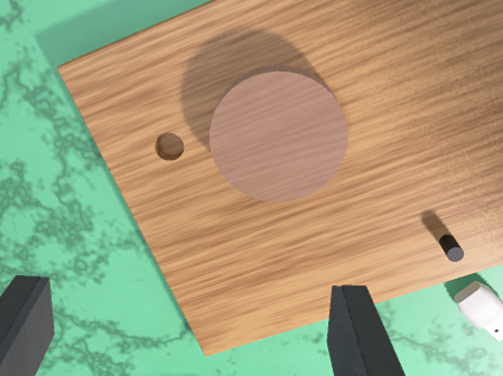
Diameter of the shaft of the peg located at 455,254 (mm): 7mm
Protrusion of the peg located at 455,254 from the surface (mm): 11mm
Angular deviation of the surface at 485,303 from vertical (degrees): 88°
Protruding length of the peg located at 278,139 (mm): 12mm
